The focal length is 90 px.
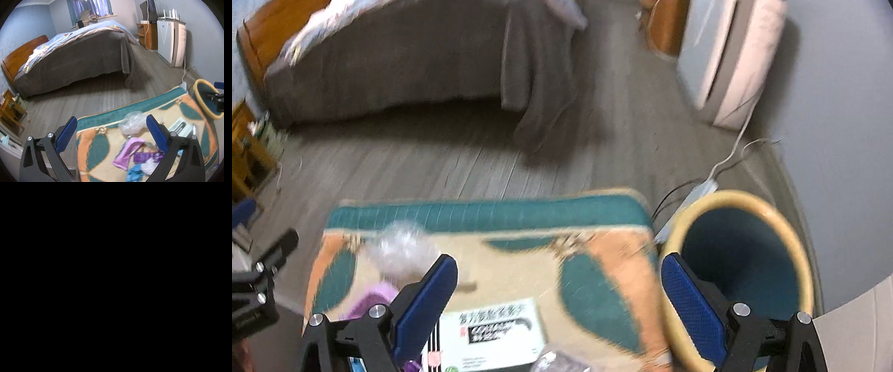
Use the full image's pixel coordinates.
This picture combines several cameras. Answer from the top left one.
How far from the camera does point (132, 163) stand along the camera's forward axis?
0.603ft

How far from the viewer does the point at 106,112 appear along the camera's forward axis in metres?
0.33

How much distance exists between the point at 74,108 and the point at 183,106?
2.461 feet

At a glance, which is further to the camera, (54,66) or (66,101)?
(66,101)

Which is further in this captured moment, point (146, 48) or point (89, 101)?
point (146, 48)

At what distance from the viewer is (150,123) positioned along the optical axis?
0.313 feet

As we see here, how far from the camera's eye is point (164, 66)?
0.88m

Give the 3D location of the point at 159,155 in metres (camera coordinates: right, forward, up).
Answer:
(0.130, 0.162, -0.171)

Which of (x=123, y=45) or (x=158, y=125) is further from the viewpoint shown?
(x=123, y=45)

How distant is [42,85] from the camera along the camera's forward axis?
807mm

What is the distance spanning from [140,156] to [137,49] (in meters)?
1.62

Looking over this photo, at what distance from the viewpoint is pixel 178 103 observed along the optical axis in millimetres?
273

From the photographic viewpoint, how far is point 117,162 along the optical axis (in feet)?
0.60

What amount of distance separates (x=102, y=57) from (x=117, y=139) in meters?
0.55

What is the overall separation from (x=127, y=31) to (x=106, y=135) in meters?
0.67

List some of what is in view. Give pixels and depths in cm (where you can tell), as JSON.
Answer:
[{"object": "patterned rug", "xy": [97, 151], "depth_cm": 22.7}, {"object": "clear plastic wrapper", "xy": [132, 123]}, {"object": "pink packet", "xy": [128, 152], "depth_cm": 19.8}, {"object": "wood floor", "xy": [84, 100], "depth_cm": 72.8}, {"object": "bed", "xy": [78, 55], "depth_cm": 60.6}, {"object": "purple wrapper", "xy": [147, 156], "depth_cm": 16.9}]

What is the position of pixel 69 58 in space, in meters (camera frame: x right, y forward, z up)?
(-0.360, 0.618, 0.286)

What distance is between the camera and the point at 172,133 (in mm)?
61
